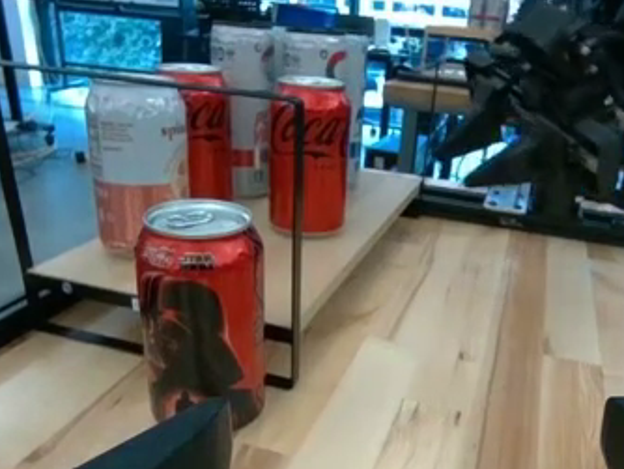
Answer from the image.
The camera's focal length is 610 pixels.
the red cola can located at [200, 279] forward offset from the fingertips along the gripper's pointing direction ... 175 millimeters.
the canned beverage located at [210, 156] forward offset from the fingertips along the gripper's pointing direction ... 412 millimeters.
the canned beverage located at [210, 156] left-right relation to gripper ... Left.
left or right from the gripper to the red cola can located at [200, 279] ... Left.
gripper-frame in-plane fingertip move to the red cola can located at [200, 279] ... 86 millimeters to the left; 25 millimeters down.
